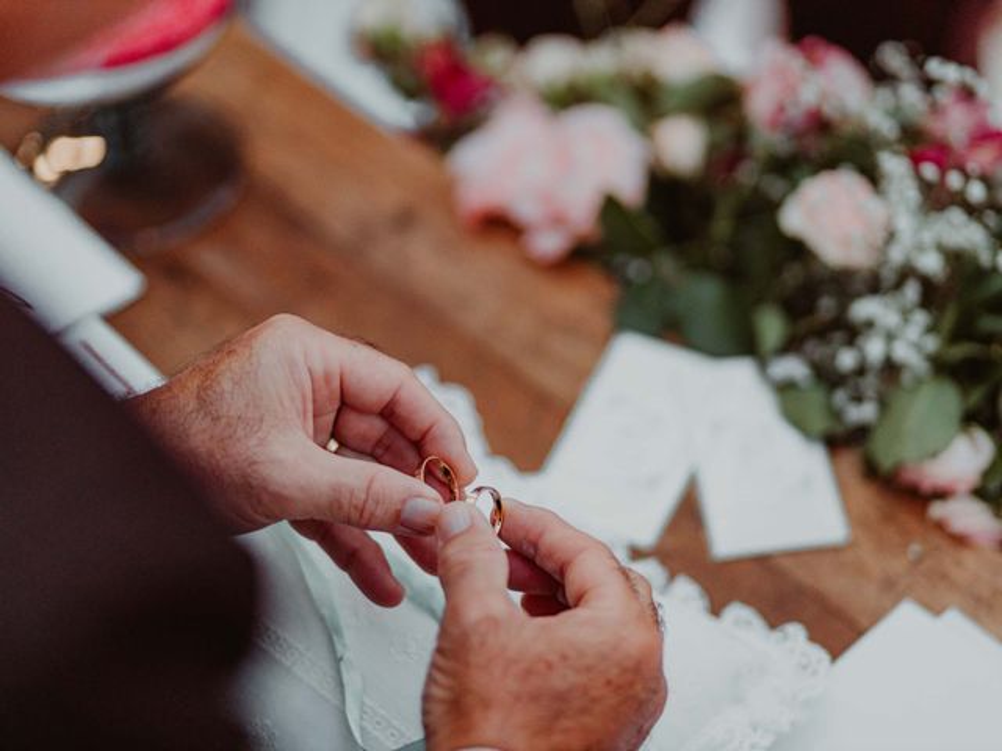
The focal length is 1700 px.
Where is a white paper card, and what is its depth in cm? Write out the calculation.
Location: (627, 443)
Opposite edges: (600, 535), (658, 341)
Span in pixels = sqrt((658 - 600)**2 + (535 - 341)**2) = 202 px
Physical span ~ 11.5 cm
Distance from the camera = focal length * physical span / span in pixels = 1700 * 11.5 / 202 = 96.8 cm
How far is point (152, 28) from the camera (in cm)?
99.2
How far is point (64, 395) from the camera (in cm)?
65.7
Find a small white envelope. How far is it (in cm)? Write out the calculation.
Location: (760, 471)
Opposite edges: (713, 363), (796, 549)
Span in pixels = sqrt((796 - 713)**2 + (549 - 363)**2) = 204 px
Physical span ~ 11.5 cm
Distance from the camera = focal length * physical span / span in pixels = 1700 * 11.5 / 204 = 95.8 cm
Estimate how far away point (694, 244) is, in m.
1.048
